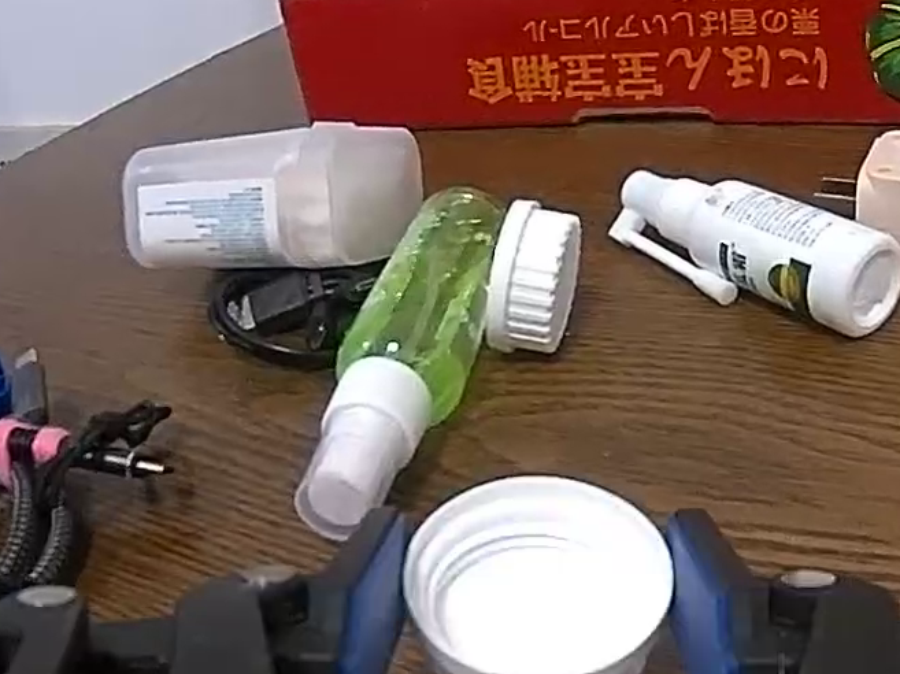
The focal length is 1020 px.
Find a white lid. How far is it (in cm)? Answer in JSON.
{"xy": [533, 277], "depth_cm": 25.7}
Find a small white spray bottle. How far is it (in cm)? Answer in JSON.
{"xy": [763, 250], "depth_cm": 27.0}
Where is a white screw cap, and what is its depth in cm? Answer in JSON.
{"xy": [537, 585], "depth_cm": 13.1}
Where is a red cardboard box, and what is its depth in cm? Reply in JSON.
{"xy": [660, 65], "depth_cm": 41.2}
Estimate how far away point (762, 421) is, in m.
0.238
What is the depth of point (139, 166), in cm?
31.8
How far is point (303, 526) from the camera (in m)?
0.227
